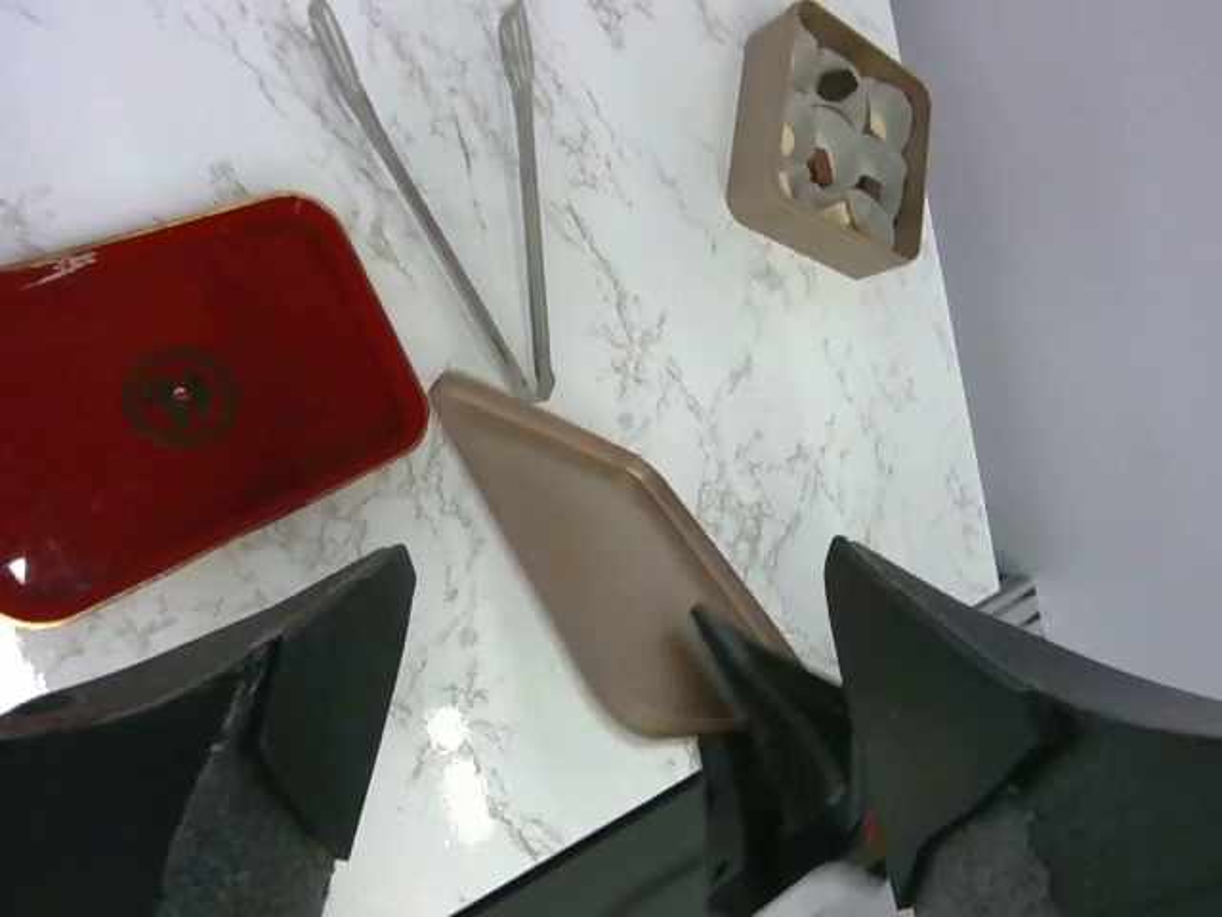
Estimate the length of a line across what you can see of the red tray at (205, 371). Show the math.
True size ≈ 16.6 cm
Edges: (89, 248), (229, 539)
Apparent size = √((229 − 89)² + (539 − 248)²) = 323 px
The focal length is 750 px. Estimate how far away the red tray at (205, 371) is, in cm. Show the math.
Depth = focal length × true size ÷ apparent size = 750 × 16.6 ÷ 323 = 38.5 cm
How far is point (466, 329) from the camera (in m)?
0.502
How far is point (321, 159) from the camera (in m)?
0.457
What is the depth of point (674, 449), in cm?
59.0
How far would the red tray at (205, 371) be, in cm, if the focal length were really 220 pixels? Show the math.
Depth = focal length × true size ÷ apparent size = 220 × 16.6 ÷ 323 = 11.3 cm
